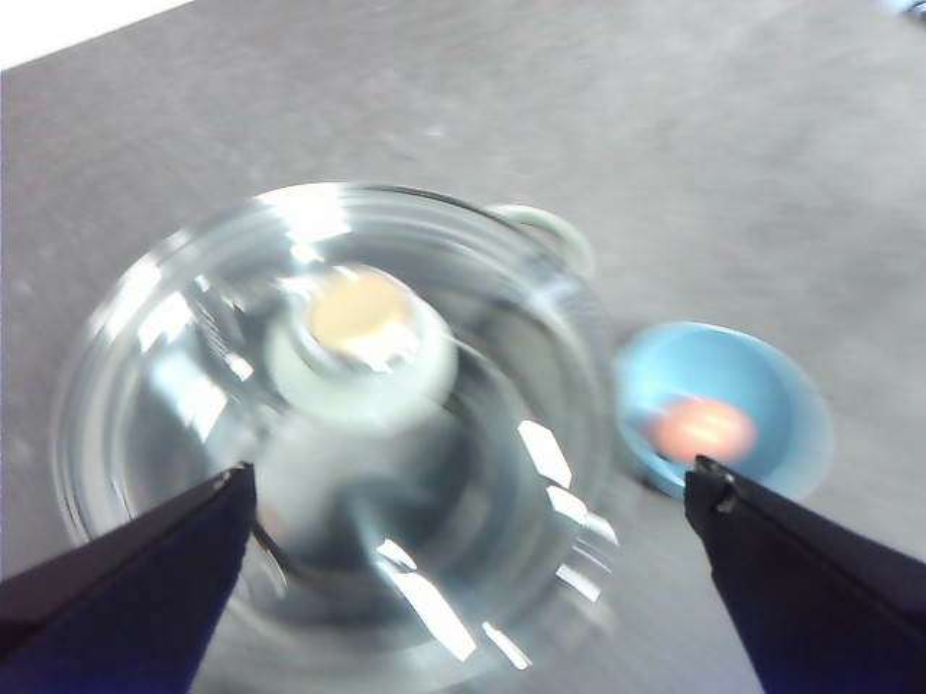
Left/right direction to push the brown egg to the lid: left.
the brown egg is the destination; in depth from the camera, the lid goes farther
